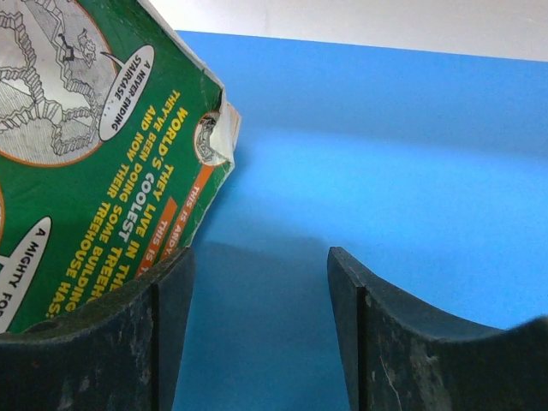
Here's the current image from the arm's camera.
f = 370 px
The range from the camera to the surface at [114, 149] is 11.1 centimetres.
The range from the camera to the surface at [355, 119] is 18.7 centimetres.
The range from the camera to the surface at [318, 103] is 19.2 centimetres.
The range from the camera to the surface at [509, 151] is 17.6 centimetres.
The range from the camera to the surface at [238, 41] is 21.0 centimetres.
